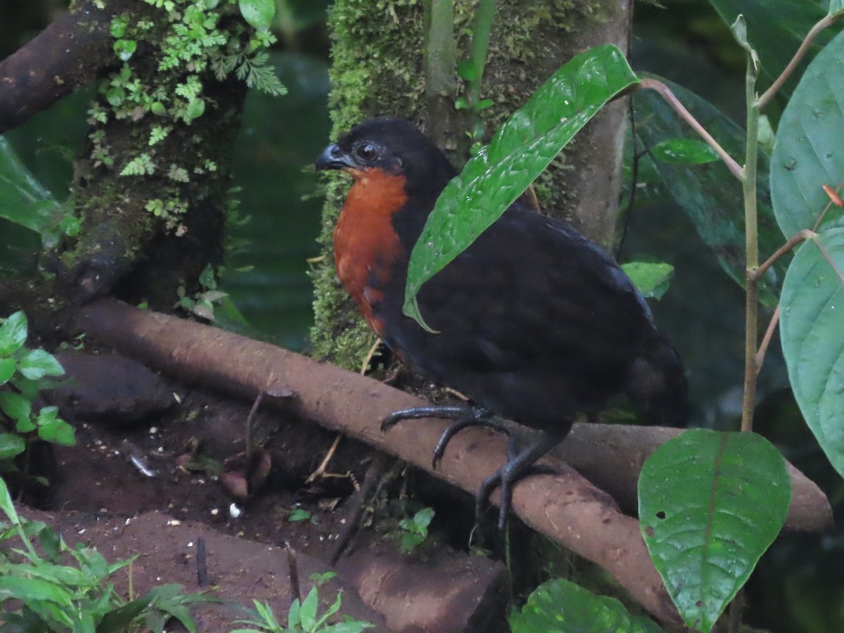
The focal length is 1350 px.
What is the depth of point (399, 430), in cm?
90.4
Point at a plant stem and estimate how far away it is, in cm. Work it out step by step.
Position in the image: (751, 244)
Edge pixels: (747, 45), (747, 430)
Size in the image = 430 - 45 = 385 px
Real size: about 20.0 cm
Distance = focal length * real size / size in the image = 1350 * 20.0 / 385 = 70.1 cm
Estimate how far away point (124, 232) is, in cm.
101.8
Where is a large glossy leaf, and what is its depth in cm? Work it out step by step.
Position in the image: (515, 159)
Edge pixels: (404, 308), (617, 50)
Size in the image = sqrt((617 - 404)^2 + (308 - 50)^2) = 335 px
Real size: about 16.5 cm
Distance = focal length * real size / size in the image = 1350 * 16.5 / 335 = 66.5 cm
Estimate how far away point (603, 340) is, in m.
0.883
